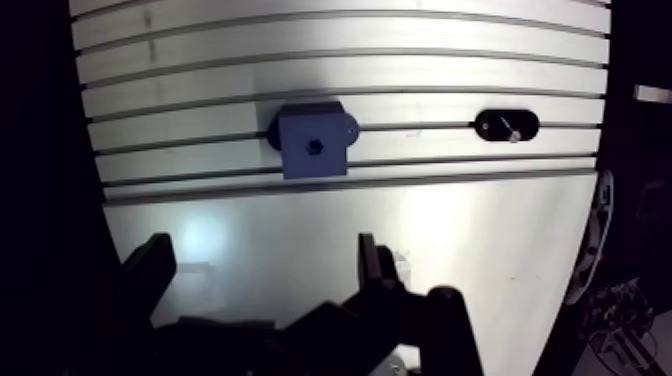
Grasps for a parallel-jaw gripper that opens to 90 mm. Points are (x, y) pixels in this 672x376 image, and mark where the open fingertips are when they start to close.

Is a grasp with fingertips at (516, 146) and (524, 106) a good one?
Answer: Yes

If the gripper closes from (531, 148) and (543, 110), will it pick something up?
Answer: No

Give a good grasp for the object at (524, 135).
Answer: [[505, 153], [514, 103]]

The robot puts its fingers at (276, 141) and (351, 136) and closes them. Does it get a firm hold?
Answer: Yes

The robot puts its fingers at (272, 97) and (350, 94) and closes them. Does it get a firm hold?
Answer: No

